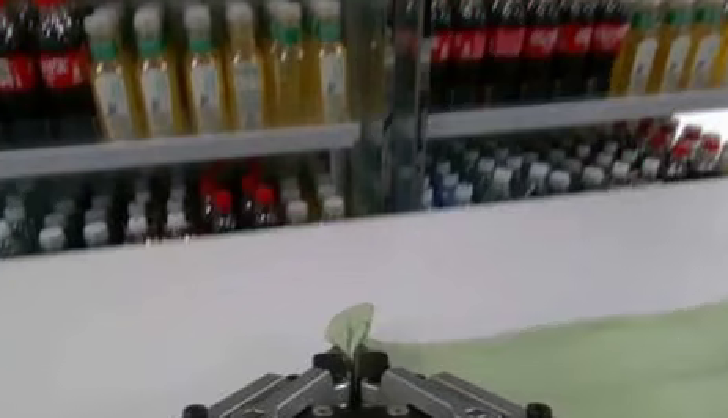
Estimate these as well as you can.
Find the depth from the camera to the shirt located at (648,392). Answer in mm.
Roughly 262 millimetres from the viewpoint.

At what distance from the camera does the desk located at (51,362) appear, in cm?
It's about 25.6 centimetres away.

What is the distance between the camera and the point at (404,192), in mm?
I'd estimate 883 millimetres.

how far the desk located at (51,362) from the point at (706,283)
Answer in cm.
Close to 39.8 centimetres.

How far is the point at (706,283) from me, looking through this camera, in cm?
The point at (706,283) sits about 34.7 centimetres away.

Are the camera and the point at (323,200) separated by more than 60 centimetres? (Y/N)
Y.

